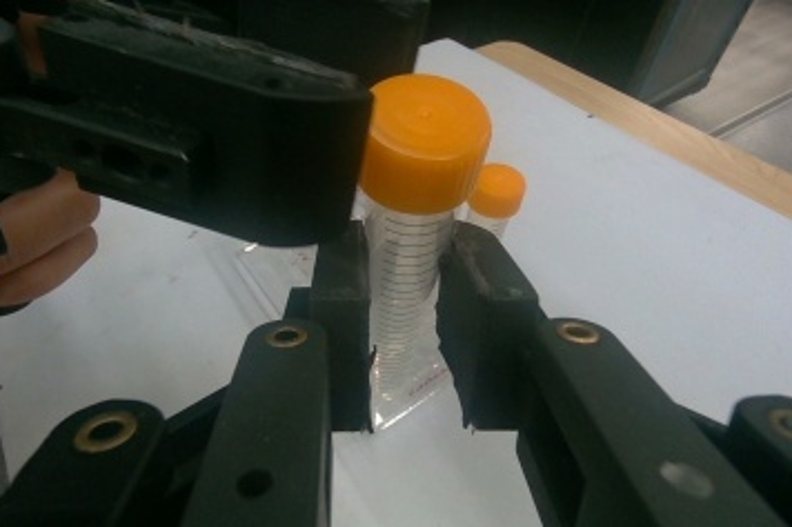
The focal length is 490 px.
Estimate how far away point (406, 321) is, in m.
0.100
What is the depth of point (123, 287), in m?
0.297
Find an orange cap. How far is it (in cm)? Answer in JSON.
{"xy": [430, 127], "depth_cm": 6.3}
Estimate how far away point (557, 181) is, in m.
0.378
